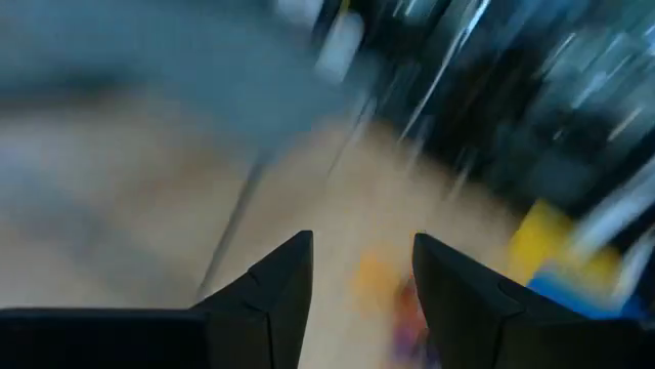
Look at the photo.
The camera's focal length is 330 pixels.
Input: Estimate the extra distance from the camera to point x=25, y=93 compared with point x=277, y=299. Measure in millimetres. No need to be exact.
Output: In this image, point x=25, y=93 is behind point x=277, y=299 by roughly 321 millimetres.
Input: Let me know whether point x=77, y=296 is farther from the camera than 300 millimetres. True or false?
Output: false
Input: what's the real distance point x=222, y=259 to point x=25, y=93
Measure in millimetres. No need to be exact.
Output: Between point x=222, y=259 and point x=25, y=93, the distance is 318 millimetres.
Input: Is point x=222, y=259 more than 600 millimetres from where the picture was taken? True or false?
Output: false
